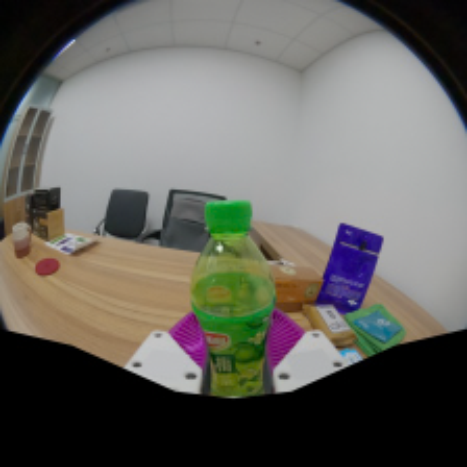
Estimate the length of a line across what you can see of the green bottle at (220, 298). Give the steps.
Real span: about 4.6 cm
Opposite edges: (190, 298), (274, 298)
Span in the image = 274 - 190 = 84 px
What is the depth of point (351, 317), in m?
0.274
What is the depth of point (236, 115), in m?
1.384
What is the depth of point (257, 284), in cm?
9.0
